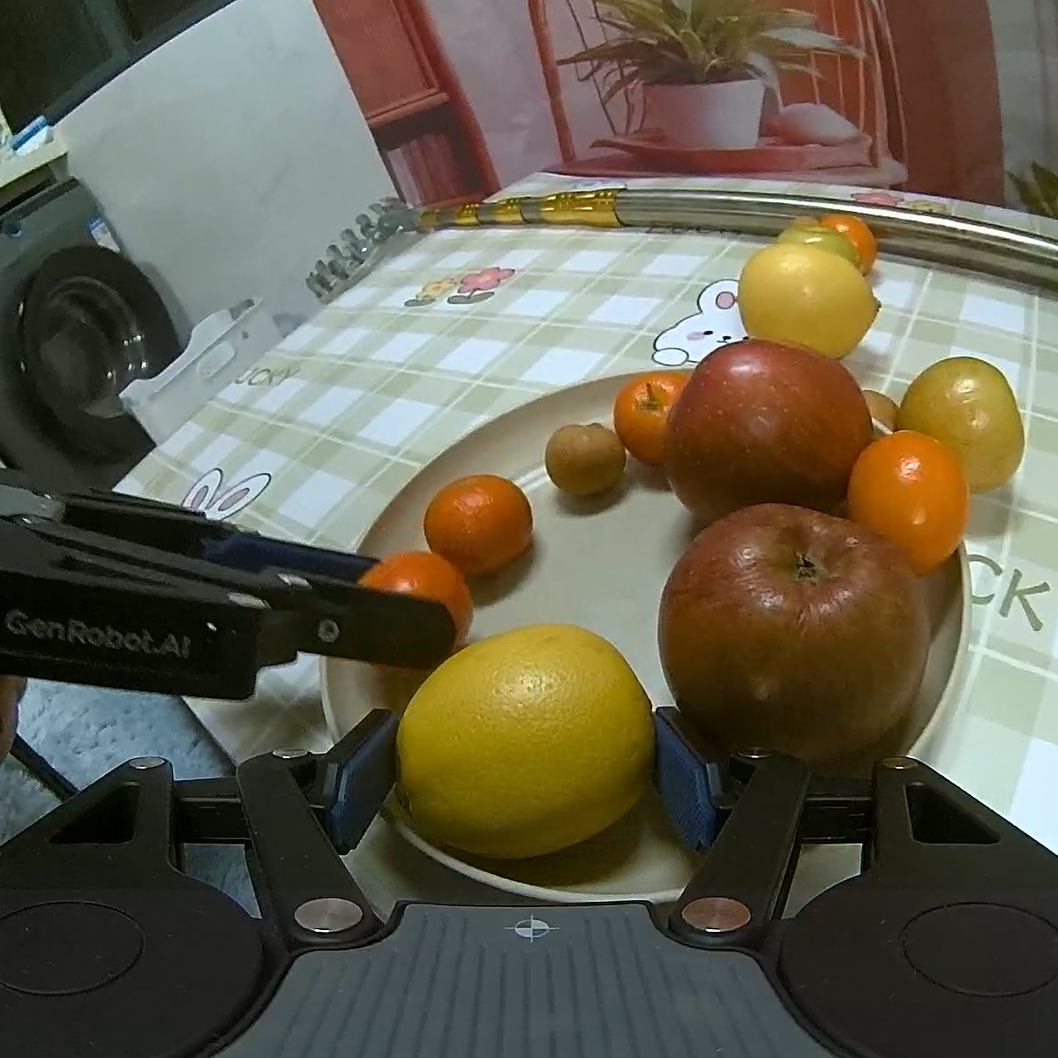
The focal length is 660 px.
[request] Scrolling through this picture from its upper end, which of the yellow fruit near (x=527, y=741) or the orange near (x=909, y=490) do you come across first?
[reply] the orange
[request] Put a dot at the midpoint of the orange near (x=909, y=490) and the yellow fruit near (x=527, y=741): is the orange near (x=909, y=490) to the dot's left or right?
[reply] right
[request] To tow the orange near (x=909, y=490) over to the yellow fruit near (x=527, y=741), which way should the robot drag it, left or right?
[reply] left
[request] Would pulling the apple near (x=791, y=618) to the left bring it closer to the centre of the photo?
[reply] yes
